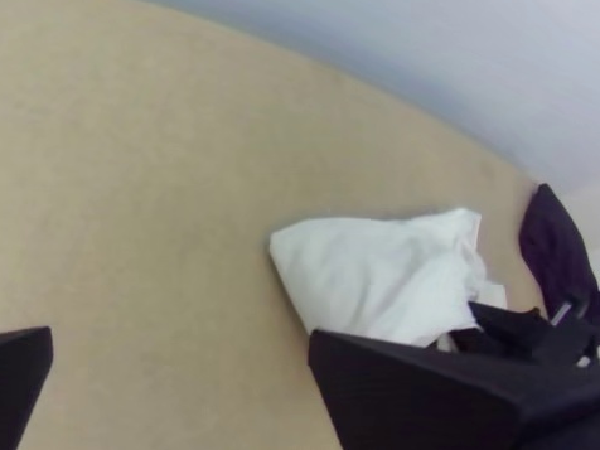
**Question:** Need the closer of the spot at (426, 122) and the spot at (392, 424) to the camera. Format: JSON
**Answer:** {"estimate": "spot at (392, 424)"}

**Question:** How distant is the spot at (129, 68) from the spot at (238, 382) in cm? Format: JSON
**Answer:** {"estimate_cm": 26.1}

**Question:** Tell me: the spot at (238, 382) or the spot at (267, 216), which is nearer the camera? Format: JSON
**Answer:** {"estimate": "spot at (238, 382)"}

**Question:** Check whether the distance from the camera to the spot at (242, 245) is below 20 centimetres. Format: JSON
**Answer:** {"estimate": false}

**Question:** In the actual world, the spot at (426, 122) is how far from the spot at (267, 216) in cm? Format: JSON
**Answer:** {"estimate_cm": 30.2}

